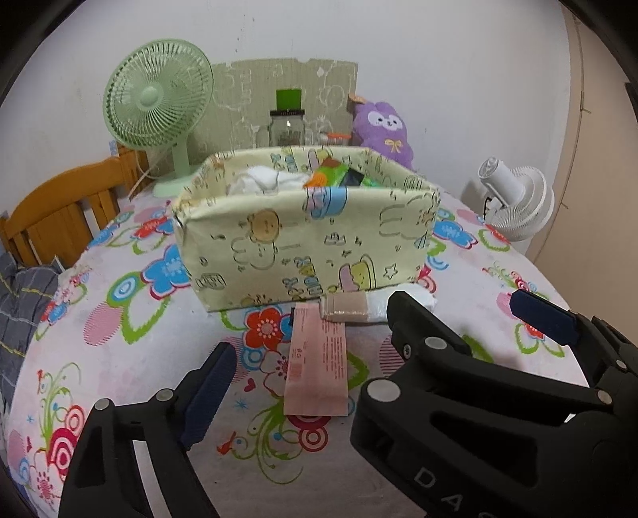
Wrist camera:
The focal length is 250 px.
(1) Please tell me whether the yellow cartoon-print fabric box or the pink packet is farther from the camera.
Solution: The yellow cartoon-print fabric box.
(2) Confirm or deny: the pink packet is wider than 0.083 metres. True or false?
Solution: False.
